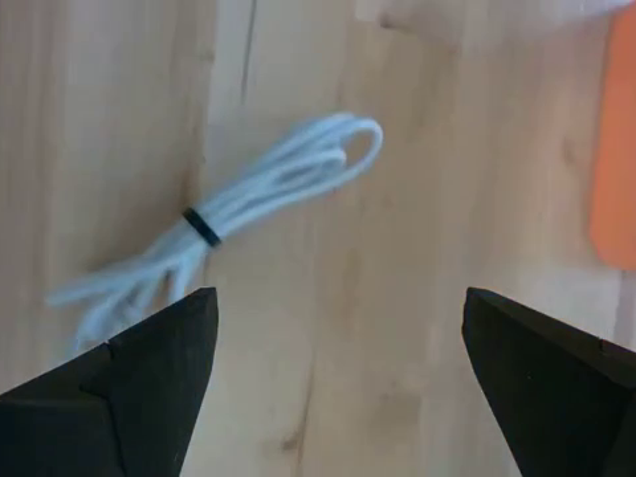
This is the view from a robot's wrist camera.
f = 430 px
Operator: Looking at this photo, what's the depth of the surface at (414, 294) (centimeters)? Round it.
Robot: 16 centimeters, roughly.
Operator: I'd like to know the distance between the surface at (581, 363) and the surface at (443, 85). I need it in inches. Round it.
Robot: It's about 5 inches.
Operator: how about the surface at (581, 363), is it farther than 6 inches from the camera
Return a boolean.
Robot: False
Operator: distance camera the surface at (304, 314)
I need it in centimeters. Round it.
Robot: It's about 15 centimeters away.
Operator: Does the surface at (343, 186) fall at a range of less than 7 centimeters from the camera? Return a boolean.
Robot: False
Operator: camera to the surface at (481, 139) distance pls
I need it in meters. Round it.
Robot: 0.16 meters, roughly.
